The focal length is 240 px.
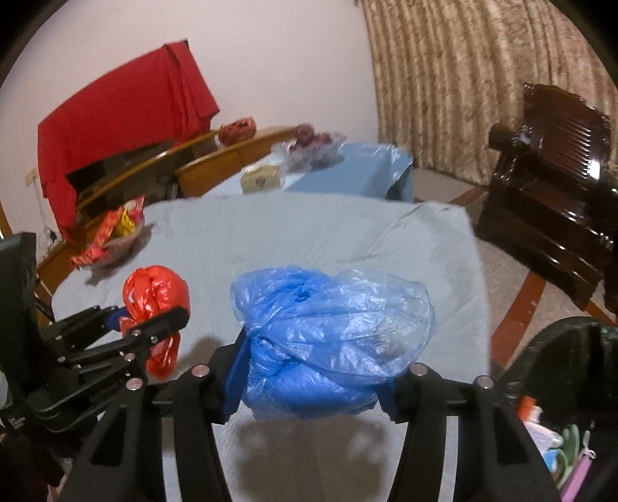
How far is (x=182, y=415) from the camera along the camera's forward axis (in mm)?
52

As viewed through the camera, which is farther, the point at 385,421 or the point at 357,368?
the point at 385,421

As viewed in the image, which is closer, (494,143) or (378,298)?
(378,298)

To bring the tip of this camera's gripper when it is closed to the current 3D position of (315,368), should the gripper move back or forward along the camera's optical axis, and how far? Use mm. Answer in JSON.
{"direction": "back", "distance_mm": 46}

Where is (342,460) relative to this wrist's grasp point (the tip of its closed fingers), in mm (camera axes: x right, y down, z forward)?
(27, 131, 21)

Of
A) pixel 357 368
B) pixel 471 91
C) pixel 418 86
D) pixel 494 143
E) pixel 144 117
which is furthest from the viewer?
pixel 418 86

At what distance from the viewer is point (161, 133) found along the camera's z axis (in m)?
1.030

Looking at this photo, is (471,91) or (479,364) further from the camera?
(471,91)

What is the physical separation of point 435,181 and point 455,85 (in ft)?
2.990

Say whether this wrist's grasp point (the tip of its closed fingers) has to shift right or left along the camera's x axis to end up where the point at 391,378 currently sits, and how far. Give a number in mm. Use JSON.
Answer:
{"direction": "right", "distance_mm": 29}

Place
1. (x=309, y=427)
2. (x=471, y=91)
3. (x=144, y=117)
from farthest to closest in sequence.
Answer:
(x=471, y=91), (x=144, y=117), (x=309, y=427)

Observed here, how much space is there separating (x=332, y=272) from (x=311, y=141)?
0.563 meters

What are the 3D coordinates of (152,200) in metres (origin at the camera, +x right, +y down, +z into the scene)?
(-1.103, -0.448, 1.366)

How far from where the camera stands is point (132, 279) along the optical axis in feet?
0.491

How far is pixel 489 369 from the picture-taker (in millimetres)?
162

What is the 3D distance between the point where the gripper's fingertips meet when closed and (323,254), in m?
0.255

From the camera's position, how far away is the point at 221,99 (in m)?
1.336

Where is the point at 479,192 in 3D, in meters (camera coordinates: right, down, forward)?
(1.347, -0.565, 1.465)

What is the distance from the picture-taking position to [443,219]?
371mm

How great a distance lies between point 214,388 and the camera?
2.80 inches

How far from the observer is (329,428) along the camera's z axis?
17.7 centimetres

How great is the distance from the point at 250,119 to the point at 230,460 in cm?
158.9

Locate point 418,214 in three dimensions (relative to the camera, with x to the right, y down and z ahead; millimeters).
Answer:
(203, -91, 405)

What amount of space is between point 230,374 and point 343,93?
240.1cm

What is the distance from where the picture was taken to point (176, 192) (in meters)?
1.342

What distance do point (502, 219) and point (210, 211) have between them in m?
1.280

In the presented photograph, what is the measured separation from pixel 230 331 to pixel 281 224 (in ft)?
0.833
